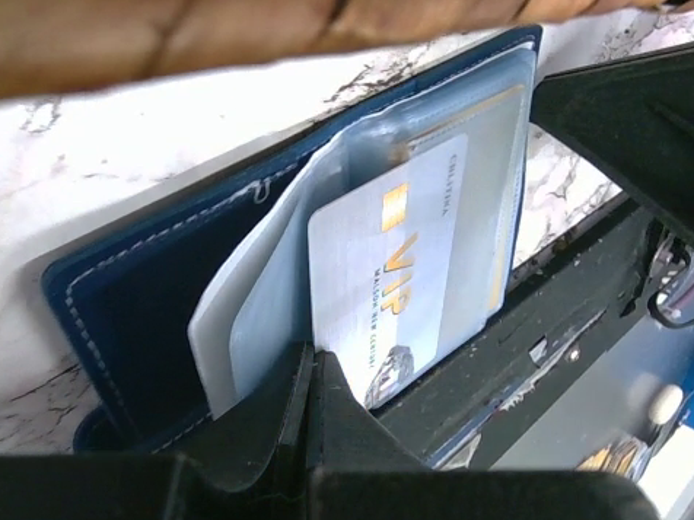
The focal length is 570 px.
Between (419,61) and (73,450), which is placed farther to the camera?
(419,61)

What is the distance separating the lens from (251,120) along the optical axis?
121 mm

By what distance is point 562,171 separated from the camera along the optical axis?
0.787ft

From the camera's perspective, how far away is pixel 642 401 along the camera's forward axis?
2.057 ft

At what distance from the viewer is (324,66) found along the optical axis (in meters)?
0.129

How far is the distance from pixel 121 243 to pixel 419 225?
9.0cm

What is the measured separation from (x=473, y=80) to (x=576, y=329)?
231 mm

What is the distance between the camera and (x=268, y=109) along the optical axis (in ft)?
0.404

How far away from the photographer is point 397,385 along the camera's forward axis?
0.208 m

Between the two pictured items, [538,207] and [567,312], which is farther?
[567,312]

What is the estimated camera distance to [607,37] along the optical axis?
0.218 m

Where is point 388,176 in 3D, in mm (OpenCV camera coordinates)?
(11, -21, 150)

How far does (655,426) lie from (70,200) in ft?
2.562

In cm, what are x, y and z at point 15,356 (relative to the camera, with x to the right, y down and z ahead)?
(-6.2, 1.8, 10.4)

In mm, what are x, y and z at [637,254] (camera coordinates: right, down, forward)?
(188, -4, 373)

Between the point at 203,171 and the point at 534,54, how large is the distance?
4.54 inches

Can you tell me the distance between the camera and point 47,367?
0.110 meters

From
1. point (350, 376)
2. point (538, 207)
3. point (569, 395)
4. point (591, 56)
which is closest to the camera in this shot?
point (350, 376)

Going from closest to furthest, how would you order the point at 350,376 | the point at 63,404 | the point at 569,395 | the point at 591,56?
the point at 63,404 < the point at 350,376 < the point at 591,56 < the point at 569,395

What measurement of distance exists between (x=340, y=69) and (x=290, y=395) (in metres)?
0.074

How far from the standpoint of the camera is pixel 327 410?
9.8cm

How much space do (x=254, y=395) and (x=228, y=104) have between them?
58 mm

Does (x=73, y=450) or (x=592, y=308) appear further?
(x=592, y=308)
